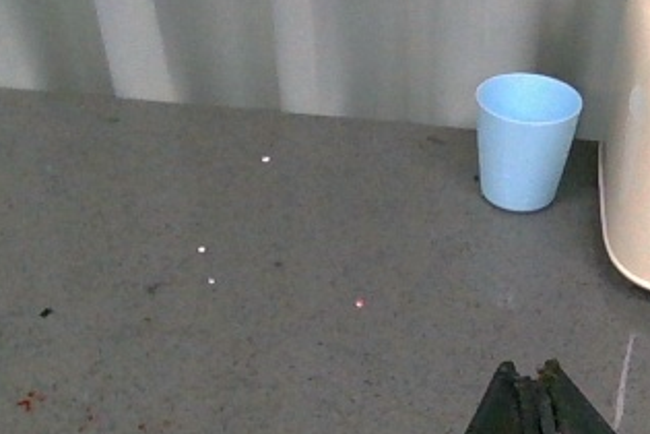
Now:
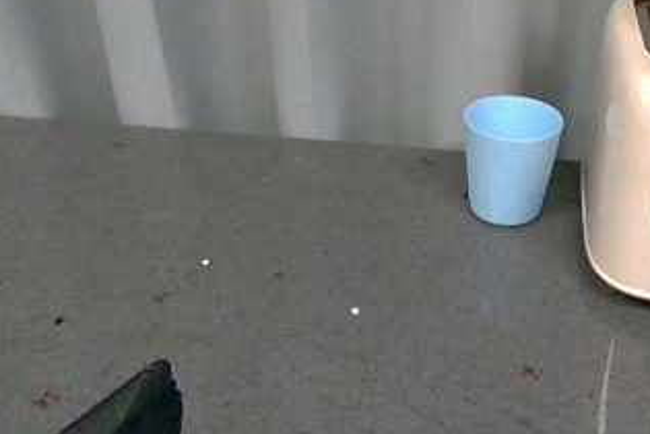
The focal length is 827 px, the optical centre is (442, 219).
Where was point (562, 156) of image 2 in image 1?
[579, 136]
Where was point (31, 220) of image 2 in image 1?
[19, 201]
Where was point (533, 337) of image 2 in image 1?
[547, 336]
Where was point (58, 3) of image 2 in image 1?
out of view
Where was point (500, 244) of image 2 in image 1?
[512, 232]
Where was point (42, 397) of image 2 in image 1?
[26, 398]
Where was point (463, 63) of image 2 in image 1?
[474, 36]
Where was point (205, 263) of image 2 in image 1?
[201, 250]
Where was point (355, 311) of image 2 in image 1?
[359, 304]
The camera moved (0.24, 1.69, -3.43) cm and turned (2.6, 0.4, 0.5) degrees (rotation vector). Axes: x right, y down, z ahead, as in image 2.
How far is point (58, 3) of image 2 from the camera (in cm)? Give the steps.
Match in image 1: out of view, so can't triangulate
Depth ≈ 76.6 cm
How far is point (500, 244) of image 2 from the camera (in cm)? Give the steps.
Match in image 1: (512, 232)
Lens distortion: small
With the camera's turn undone = (512, 232) rotated by (-2.6, -0.4, -0.5) degrees = (507, 269)
Shift in y = 269 - 244 = 25 px
Pixels from centre = 269 - 219 = 50 px
Depth = (focal length × move down - pixels from centre × move ahead) / shift = (827 × 1.69 - 50 × (-3.43)) / 25 = (1397.63 - (-171.5)) / 25 = 1569.13 / 25 = 62.8 cm
